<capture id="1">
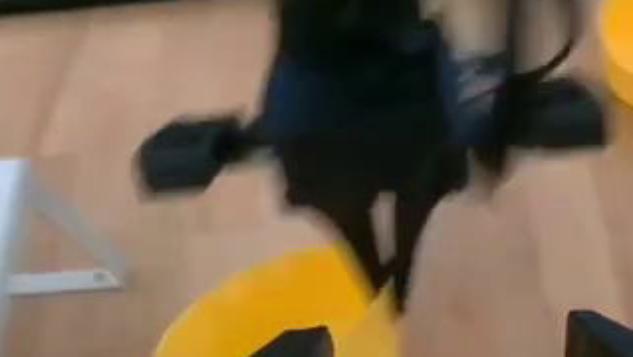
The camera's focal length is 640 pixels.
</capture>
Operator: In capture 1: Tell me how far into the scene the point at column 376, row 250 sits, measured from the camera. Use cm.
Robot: ~26.9 centimeters
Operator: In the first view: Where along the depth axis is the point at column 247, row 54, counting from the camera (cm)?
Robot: ~54.6 centimeters
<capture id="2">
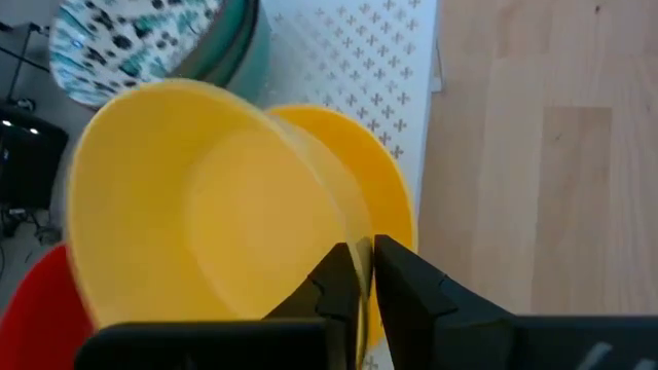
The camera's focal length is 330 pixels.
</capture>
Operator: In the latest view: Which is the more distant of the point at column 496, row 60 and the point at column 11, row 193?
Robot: the point at column 11, row 193
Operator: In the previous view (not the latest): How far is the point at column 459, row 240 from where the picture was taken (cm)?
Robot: ~42.4 centimeters
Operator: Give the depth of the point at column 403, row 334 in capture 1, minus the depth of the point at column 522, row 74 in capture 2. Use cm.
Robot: 9.5 centimeters
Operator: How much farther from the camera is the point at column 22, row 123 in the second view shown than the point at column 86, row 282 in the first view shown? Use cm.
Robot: 122.4 centimeters
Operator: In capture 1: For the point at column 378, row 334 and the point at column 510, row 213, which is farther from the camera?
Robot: the point at column 510, row 213
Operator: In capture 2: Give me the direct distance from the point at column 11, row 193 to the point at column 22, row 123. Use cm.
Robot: ~35.8 centimeters
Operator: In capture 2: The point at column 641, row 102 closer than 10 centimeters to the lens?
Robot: no
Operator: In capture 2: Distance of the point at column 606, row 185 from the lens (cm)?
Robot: ~26.2 centimeters
